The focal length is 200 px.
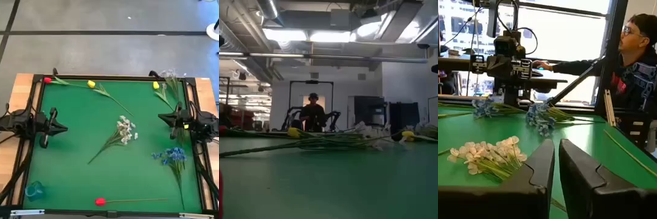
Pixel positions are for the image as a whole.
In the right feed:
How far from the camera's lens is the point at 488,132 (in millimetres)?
535

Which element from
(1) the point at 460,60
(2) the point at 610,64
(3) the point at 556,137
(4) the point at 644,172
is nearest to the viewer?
(4) the point at 644,172

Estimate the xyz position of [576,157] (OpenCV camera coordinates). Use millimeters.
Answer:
(12, 20, 80)

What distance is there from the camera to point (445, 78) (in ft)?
8.04

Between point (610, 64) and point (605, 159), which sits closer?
point (605, 159)

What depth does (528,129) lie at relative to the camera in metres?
0.59

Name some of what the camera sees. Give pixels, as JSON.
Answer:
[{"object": "seated person", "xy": [634, 54]}]

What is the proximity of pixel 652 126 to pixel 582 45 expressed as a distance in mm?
2973

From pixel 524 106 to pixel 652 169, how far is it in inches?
18.33

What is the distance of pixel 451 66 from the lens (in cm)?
101.3

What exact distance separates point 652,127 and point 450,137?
32.15 inches

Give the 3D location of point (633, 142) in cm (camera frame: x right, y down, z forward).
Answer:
(25.8, 9.8, 60.0)

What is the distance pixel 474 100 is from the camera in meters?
0.68

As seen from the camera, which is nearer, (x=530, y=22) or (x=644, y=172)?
(x=644, y=172)

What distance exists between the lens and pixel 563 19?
3420 mm

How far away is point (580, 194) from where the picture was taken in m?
0.07

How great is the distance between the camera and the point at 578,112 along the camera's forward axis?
808 mm
